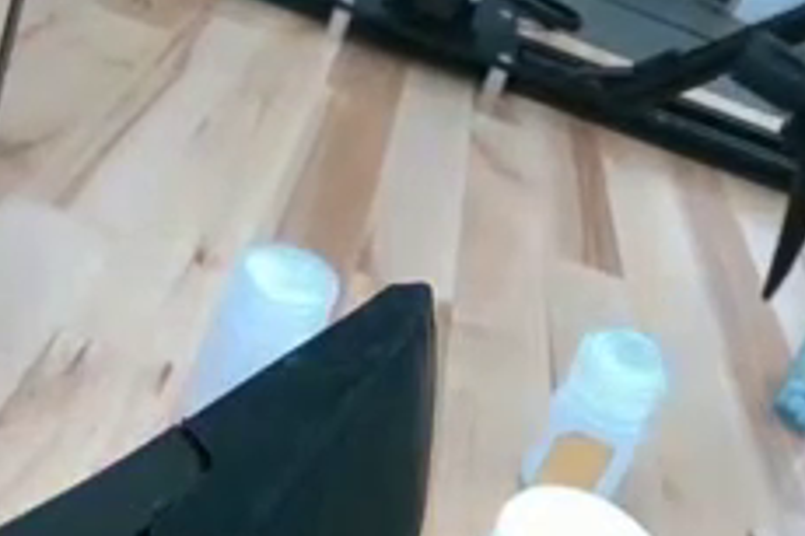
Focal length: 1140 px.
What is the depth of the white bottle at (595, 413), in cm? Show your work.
Actual size ≈ 3.2 cm
Opposite edges: (555, 395), (644, 436)
Size in pixels = √((644 - 555)² + (436 - 395)²) = 98 px
Distance from the camera = focal length × actual size / size in pixels = 1140 × 3.2 / 98 = 37.2 cm
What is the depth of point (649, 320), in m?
0.538
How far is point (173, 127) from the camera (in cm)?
51.9
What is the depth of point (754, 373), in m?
0.532
